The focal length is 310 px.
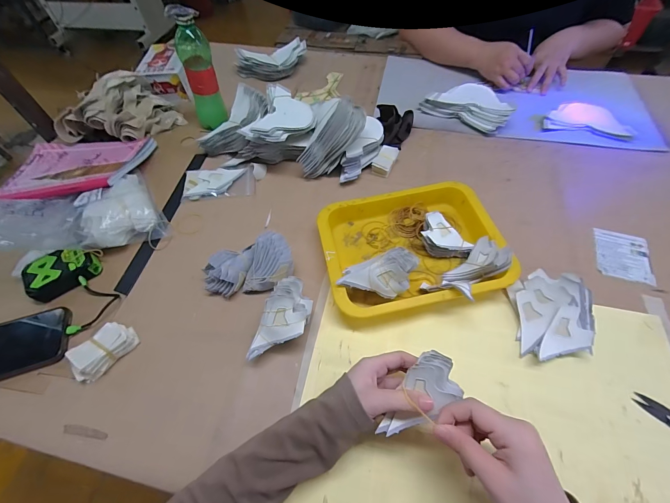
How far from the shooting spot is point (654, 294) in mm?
420

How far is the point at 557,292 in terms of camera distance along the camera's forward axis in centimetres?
39.0

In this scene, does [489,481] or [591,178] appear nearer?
[489,481]

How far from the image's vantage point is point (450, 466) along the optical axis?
326 millimetres

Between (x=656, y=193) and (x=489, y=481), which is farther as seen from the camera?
(x=656, y=193)

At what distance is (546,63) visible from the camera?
26.88 inches

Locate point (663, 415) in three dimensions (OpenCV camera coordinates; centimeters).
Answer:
(36.9, 18.4, 34.6)

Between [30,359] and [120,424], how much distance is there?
16.0 cm

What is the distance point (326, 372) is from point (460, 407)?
0.169m

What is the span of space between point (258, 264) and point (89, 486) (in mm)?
985

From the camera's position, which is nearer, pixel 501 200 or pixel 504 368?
pixel 504 368

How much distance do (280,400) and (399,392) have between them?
0.158 metres

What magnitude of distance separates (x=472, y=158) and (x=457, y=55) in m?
0.325

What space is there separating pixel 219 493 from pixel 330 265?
0.271m

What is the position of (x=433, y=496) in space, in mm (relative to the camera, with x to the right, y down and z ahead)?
(101, 249, 312)

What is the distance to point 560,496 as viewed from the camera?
238mm

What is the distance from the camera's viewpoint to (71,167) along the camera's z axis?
567mm

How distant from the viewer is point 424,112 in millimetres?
667

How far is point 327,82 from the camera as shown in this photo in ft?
2.462

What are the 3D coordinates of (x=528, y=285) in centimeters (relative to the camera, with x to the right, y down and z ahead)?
(25.8, 4.6, 41.1)

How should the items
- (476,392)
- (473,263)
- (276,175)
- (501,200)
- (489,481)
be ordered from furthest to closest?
(276,175), (501,200), (473,263), (476,392), (489,481)

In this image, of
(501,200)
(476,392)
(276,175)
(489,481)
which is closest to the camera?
(489,481)

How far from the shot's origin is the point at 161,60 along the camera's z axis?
701mm
